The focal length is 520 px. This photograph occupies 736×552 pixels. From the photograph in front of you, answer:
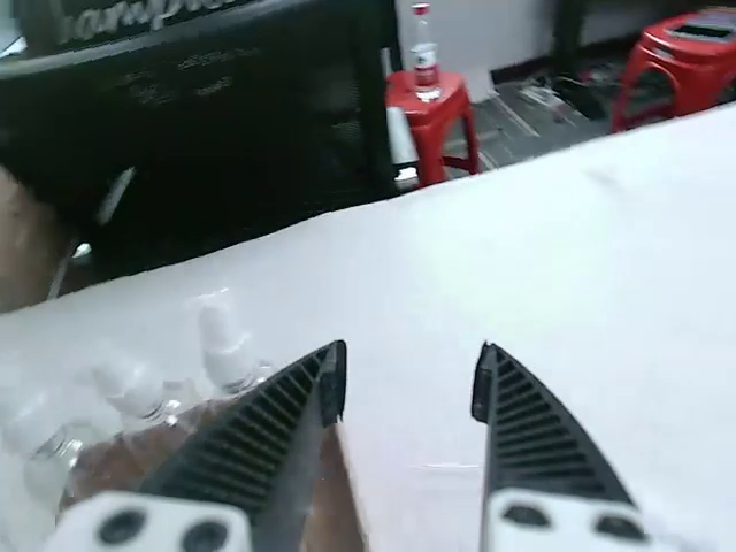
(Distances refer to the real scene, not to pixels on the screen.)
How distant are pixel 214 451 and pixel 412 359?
10.96 inches

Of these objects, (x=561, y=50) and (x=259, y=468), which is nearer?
(x=259, y=468)

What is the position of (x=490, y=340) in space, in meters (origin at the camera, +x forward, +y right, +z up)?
(0.363, 0.079, -0.045)

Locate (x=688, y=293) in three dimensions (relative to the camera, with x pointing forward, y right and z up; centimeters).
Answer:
(36.0, 21.4, -1.2)

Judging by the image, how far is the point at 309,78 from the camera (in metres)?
0.540

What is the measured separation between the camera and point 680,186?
0.436 m

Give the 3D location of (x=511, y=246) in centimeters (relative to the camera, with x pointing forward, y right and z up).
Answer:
(42.4, 10.9, 2.4)

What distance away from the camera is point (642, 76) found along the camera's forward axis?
55.29 inches

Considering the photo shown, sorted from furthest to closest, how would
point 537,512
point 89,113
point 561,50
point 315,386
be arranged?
point 561,50 > point 89,113 > point 315,386 > point 537,512

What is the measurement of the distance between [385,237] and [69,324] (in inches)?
11.58

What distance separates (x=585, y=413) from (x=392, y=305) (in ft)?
0.520

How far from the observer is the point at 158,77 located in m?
0.507

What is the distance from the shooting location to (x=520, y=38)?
1797mm

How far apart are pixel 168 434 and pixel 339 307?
177 millimetres

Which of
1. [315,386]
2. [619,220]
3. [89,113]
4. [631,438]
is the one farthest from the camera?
[89,113]

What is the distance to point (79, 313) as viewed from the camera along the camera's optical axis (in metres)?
0.475

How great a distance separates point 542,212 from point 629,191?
0.075 metres

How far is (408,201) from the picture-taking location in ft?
1.619

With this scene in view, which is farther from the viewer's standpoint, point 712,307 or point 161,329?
point 161,329

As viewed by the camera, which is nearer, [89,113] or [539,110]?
[89,113]

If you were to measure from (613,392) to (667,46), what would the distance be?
1272 millimetres

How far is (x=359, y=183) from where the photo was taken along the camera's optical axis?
68.4 centimetres

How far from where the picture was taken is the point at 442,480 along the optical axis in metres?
0.301
